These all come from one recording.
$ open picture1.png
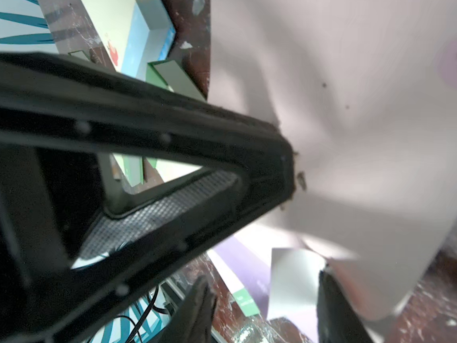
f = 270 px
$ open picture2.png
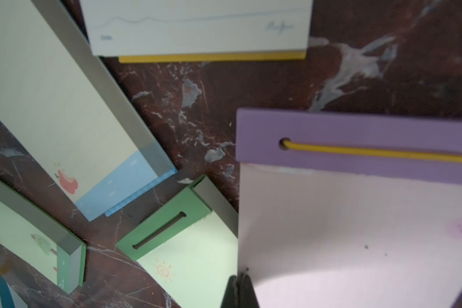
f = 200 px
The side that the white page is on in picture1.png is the right.
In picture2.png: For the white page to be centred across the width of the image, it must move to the right.
